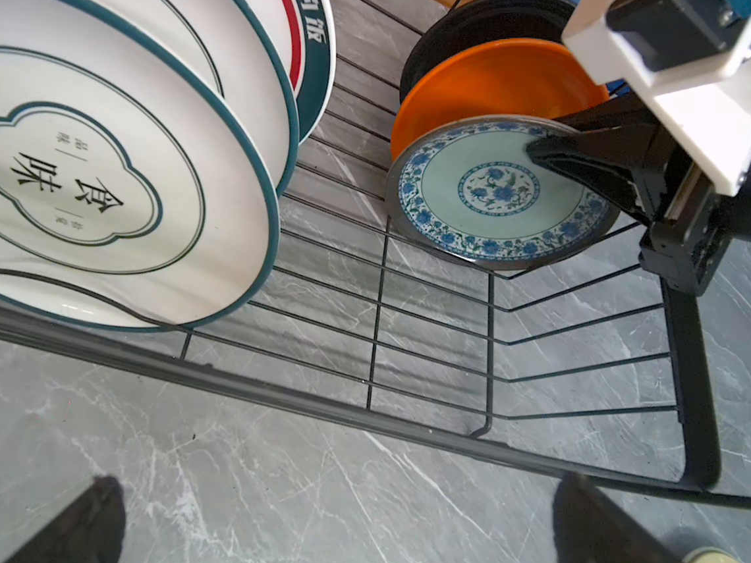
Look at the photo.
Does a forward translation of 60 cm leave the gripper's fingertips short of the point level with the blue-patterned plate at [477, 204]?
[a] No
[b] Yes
a
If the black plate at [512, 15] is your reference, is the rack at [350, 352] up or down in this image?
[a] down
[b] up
a
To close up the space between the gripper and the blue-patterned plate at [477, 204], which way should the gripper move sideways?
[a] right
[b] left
a
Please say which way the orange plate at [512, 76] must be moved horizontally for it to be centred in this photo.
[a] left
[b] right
a
